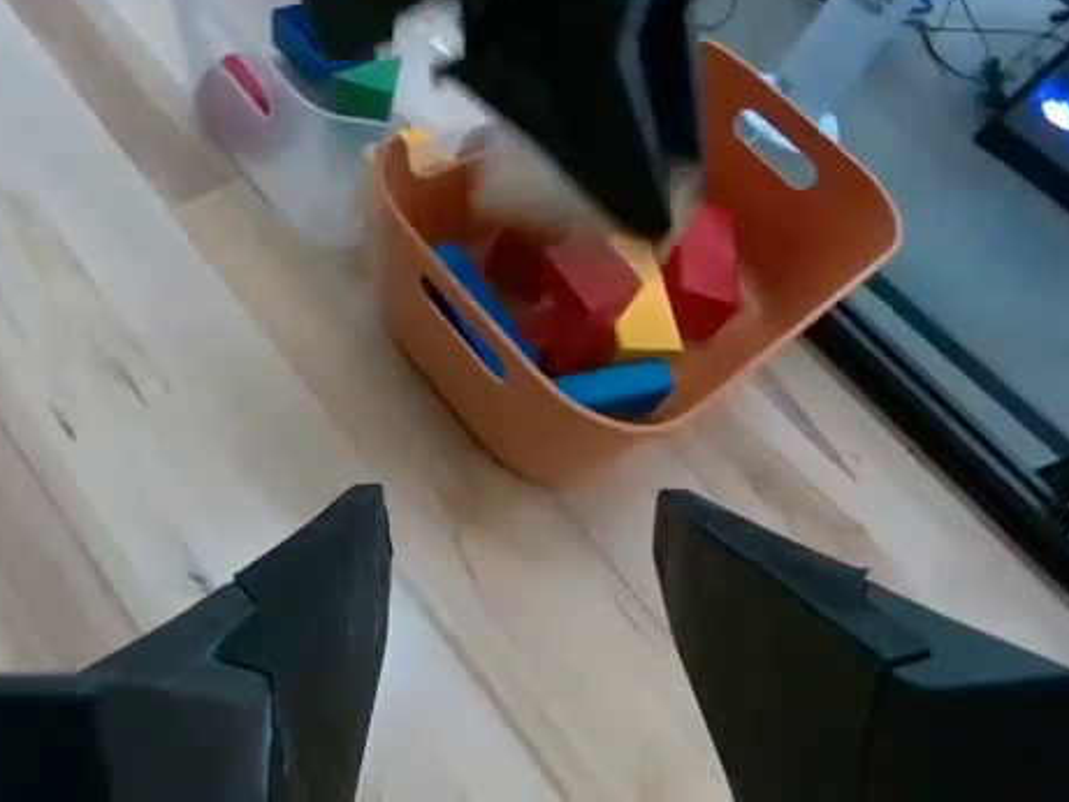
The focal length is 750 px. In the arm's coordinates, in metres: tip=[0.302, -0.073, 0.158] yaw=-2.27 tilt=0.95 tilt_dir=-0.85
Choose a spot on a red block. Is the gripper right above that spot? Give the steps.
Red block: pixel (703, 272)
Spot straight below the gripper: (382, 712)
Error right in the image ≈ 0.129 m
Error up in the image ≈ 0.181 m
Image right, in the arm's axes = (cos(yaw), sin(yaw)) = (cos(-2.27), sin(-2.27)) = (-0.644, -0.765)
Image up, in the arm's axes = (-sin(yaw), cos(yaw)) = (0.765, -0.644)
Move = error right · image right + error up · image up = 0.129 · (-0.644, -0.765) + 0.181 · (0.765, -0.644) = (0.055, -0.215) m
Goal = tip + move = (0.302, -0.073) + (0.055, -0.215) = (0.357, -0.288) m
Distance to move = √(0.055² + (-0.215)²) = 0.222 m
Lined up (within 0.02 m)? 0.222 ≥ 0.02, so no
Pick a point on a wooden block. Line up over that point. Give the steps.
Wooden block: pixel (645, 325)
Spot straight below the gripper: (382, 712)
Error right in the image ≈ 0.089 m
Error up in the image ≈ 0.136 m
Image right, in the arm's axes = (cos(yaw), sin(yaw)) = (cos(-2.27), sin(-2.27)) = (-0.644, -0.765)
Image up, in the arm's axes = (-sin(yaw), cos(yaw)) = (0.765, -0.644)
Move = error right · image right + error up · image up = 0.089 · (-0.644, -0.765) + 0.136 · (0.765, -0.644) = (0.047, -0.156) m
Goal = tip + move = (0.302, -0.073) + (0.047, -0.156) = (0.349, -0.229) m
Distance to move = √(0.047² + (-0.156)²) = 0.163 m
Lined up before moving (within 0.02 m)? 0.163 ≥ 0.02, so no
